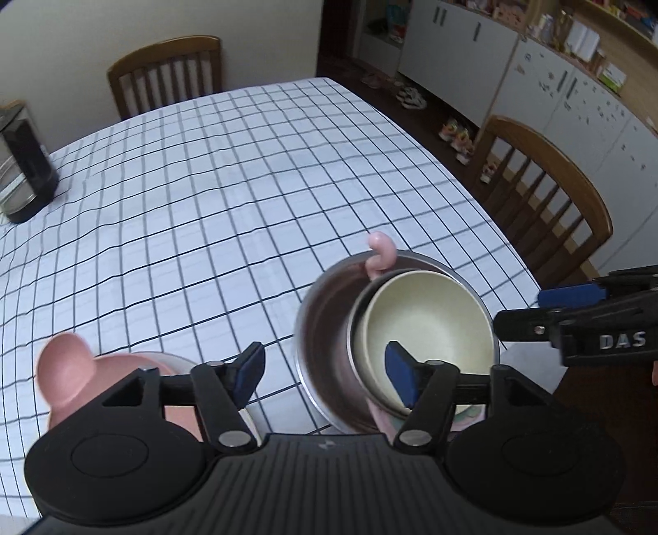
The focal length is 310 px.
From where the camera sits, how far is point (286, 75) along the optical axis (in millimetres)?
1185

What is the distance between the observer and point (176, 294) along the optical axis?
0.312 m

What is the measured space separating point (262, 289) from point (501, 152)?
201.3 cm

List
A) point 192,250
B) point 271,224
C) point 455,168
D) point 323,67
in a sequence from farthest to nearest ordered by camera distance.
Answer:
point 323,67
point 455,168
point 271,224
point 192,250

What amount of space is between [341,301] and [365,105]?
0.494 m

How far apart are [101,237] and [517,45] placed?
217.2 centimetres

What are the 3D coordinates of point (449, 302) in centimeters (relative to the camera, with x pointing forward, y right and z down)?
(24.7, 10.6, 2.4)

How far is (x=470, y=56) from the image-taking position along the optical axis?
1.541 metres

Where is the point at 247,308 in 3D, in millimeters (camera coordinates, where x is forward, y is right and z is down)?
(313, -80, 35)

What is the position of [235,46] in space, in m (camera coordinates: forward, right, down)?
(0.959, -0.361, -0.923)

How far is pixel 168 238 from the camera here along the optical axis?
35.1 centimetres

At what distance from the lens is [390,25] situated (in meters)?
2.091

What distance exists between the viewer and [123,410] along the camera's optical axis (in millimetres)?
60

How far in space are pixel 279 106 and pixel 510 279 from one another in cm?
51.9

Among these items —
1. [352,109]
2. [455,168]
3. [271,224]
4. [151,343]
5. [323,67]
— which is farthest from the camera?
[323,67]

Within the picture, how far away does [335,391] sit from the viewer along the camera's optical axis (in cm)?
24.8

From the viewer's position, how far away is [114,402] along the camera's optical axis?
0.233ft

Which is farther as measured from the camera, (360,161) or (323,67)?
(323,67)

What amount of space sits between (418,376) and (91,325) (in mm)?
348

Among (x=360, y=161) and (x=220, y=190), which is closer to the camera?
(x=220, y=190)

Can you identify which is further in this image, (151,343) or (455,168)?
(455,168)

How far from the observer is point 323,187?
1.390 ft

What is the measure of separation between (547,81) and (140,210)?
2.027 metres
